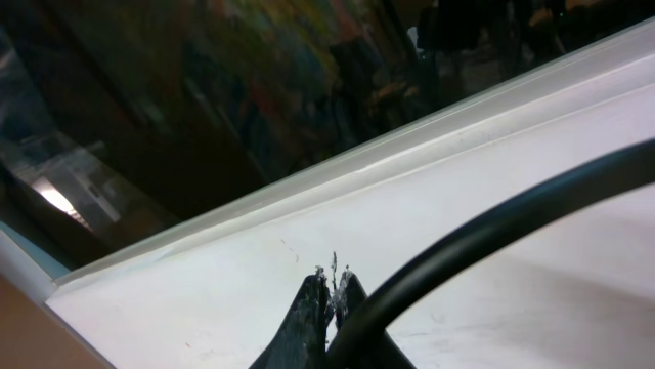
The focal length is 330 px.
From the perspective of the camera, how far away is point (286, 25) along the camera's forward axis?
67.03 inches

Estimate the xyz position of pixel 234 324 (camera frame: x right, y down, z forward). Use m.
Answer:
(-0.145, 0.228, 0.535)

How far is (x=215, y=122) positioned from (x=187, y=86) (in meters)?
0.17

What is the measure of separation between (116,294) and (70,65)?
77.1 centimetres

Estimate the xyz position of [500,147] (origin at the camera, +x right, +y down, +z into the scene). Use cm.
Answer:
(14.4, -2.9, 27.0)

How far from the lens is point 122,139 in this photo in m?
1.06

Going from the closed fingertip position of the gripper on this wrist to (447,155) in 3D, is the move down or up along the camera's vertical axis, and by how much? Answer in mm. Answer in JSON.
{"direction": "up", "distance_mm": 59}

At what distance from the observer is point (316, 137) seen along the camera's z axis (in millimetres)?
1756

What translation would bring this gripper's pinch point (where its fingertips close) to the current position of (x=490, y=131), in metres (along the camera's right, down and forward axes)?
(0.139, -0.078, 0.181)

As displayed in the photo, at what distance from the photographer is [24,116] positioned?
2.505 feet

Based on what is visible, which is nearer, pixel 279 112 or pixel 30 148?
pixel 30 148

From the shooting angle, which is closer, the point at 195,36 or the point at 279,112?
the point at 195,36

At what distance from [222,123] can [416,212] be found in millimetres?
1186

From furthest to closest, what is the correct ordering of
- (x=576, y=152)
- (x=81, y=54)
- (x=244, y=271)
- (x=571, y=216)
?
(x=81, y=54), (x=244, y=271), (x=571, y=216), (x=576, y=152)

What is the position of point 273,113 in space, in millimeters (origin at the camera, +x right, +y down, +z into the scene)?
(-241, -331, 1579)

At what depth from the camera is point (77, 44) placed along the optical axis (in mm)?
1019

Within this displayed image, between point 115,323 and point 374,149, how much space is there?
0.68 m

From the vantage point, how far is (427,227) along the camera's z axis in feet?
1.08

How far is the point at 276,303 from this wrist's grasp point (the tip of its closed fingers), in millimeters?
406

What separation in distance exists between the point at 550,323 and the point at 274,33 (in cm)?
169.5

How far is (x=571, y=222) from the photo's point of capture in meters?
0.28

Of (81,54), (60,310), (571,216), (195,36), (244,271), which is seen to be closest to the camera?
(571,216)

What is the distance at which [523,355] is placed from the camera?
370 millimetres

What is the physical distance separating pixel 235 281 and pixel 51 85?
913mm

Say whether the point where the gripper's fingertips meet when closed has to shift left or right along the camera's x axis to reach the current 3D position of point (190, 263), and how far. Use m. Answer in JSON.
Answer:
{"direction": "left", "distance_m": 0.199}

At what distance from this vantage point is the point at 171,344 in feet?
2.13
